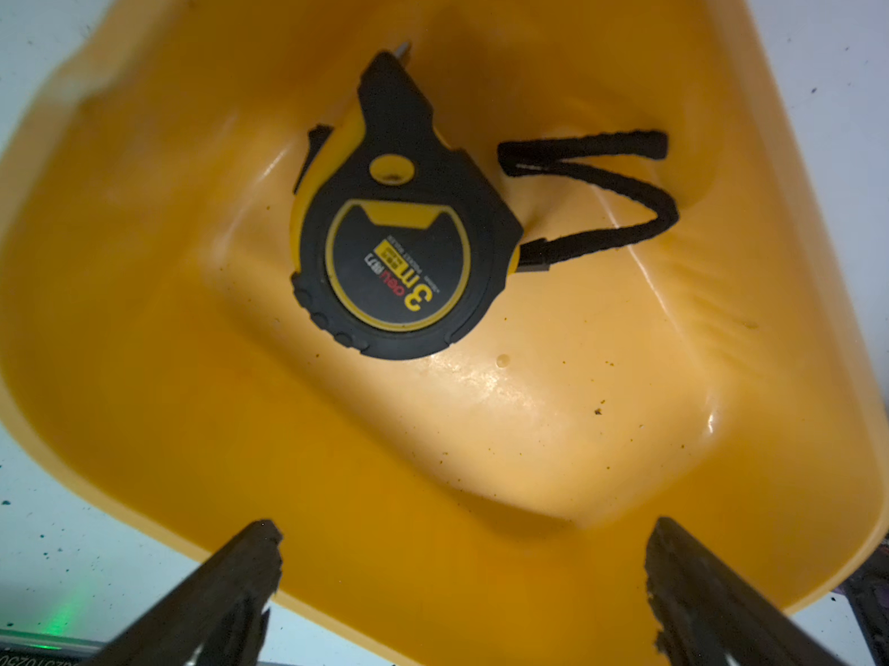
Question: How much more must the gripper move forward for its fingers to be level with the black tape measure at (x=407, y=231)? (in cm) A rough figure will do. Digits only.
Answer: 4

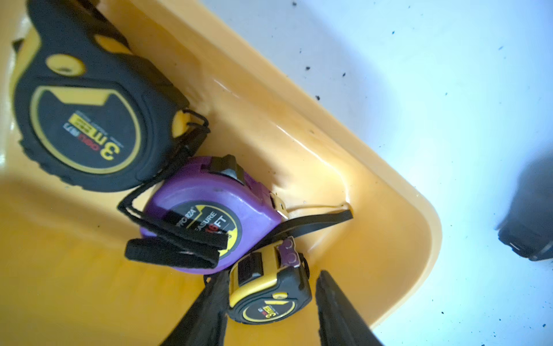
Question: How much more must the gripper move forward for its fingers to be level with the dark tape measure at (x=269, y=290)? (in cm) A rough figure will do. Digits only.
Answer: 2

